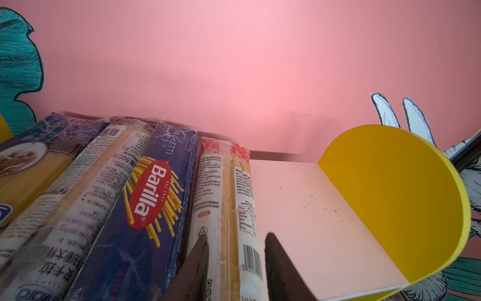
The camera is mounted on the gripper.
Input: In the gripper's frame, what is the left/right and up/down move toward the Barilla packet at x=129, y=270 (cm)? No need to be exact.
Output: Go 8 centimetres to the left and 4 centimetres down.
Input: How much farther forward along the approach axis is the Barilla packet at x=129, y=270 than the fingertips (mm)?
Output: 7 millimetres.
